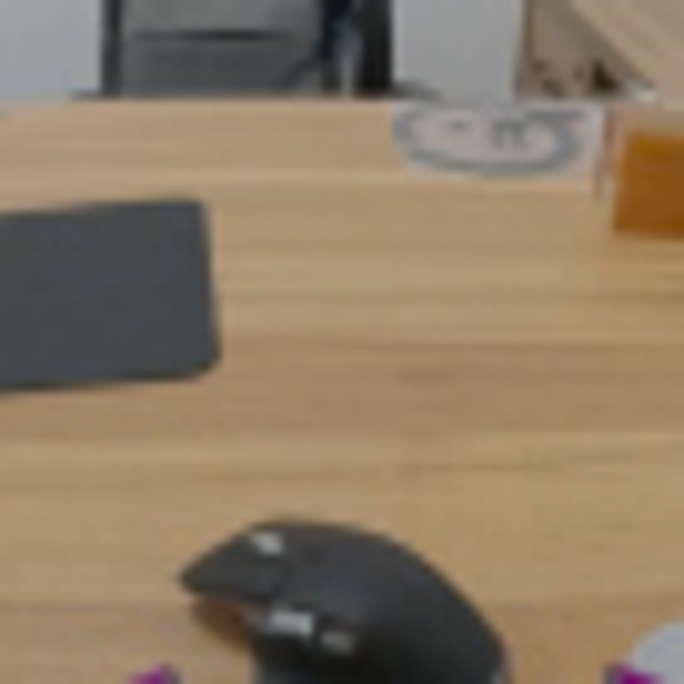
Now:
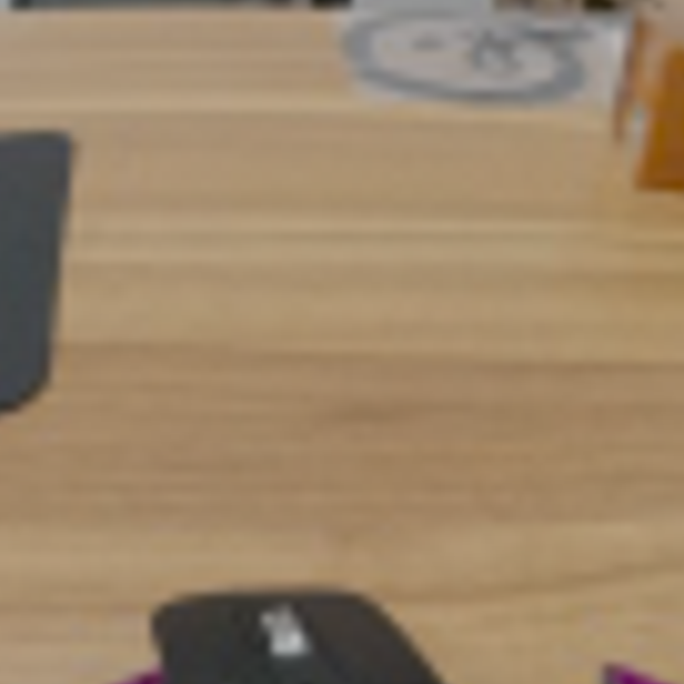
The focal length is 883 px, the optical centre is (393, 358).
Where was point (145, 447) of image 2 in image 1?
[290, 394]
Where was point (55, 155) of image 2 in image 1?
[194, 215]
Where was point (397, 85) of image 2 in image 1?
[436, 162]
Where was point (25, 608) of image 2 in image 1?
[226, 479]
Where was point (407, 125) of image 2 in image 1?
[444, 192]
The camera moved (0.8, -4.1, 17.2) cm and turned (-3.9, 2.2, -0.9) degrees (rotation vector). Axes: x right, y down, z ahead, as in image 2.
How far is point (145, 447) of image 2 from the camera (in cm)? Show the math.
Match in image 1: (290, 394)
Lens distortion: too large to triangulate
Depth by eye ~ 26.5 cm
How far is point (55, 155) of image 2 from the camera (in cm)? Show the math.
Match in image 1: (194, 215)
Lens distortion: too large to triangulate
Depth by eye ~ 40.0 cm
